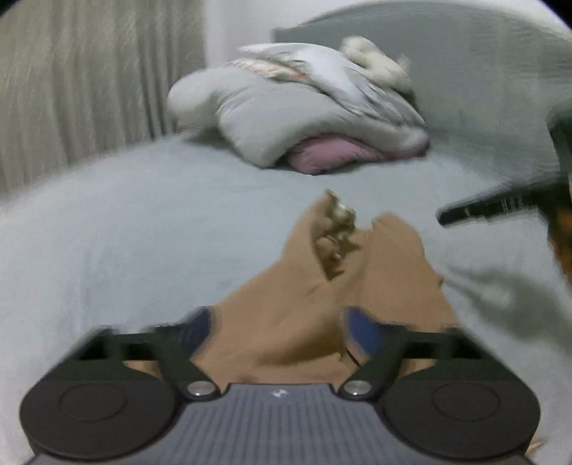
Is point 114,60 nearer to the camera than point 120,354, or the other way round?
point 120,354
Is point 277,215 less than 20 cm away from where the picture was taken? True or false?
False
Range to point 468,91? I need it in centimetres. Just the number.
58.8
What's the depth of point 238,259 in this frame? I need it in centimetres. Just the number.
34.2
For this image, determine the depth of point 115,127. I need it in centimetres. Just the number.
174.3
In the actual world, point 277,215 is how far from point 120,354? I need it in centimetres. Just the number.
38.6
